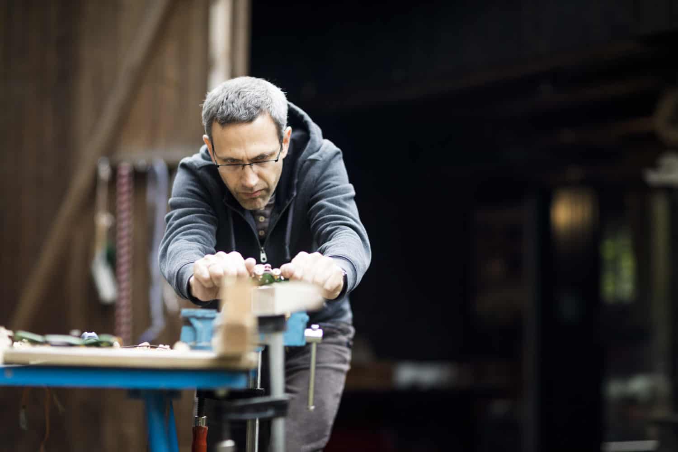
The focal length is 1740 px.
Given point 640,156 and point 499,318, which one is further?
point 499,318

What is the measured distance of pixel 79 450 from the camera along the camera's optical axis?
9.84 meters

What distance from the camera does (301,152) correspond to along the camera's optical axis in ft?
16.6

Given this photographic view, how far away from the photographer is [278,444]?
145 inches

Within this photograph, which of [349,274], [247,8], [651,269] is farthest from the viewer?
[651,269]

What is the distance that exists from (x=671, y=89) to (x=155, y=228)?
344 centimetres

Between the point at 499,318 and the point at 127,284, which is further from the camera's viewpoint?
the point at 499,318

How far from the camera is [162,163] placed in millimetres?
9664

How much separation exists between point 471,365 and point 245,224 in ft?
40.6

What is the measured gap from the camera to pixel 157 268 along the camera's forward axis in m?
9.63

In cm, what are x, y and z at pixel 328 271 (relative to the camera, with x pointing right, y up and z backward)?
(-2, -10, -397)

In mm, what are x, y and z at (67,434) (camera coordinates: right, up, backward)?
(-1542, -1185, -9891)

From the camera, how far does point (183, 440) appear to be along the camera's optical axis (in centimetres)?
913

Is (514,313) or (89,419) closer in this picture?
(89,419)

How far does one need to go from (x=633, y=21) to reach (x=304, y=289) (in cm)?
603

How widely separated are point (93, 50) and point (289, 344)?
656cm

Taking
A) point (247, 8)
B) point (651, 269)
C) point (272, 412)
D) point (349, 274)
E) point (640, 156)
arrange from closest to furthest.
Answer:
1. point (272, 412)
2. point (349, 274)
3. point (247, 8)
4. point (640, 156)
5. point (651, 269)

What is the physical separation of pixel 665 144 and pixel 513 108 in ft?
5.34

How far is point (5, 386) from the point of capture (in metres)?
10.4

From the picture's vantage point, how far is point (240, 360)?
321 centimetres

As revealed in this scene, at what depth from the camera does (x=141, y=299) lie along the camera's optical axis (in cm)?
972

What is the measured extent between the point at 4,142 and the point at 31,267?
32.9 inches

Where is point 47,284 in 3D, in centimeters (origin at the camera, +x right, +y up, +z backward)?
(-168, -34, -1006)
